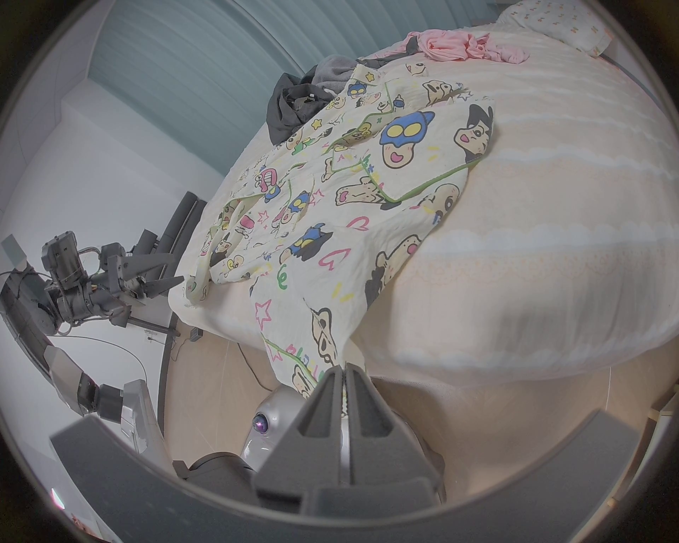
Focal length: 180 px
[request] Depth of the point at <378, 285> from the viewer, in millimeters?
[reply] 107
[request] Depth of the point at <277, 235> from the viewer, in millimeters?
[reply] 211
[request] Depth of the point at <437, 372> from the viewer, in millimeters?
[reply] 111
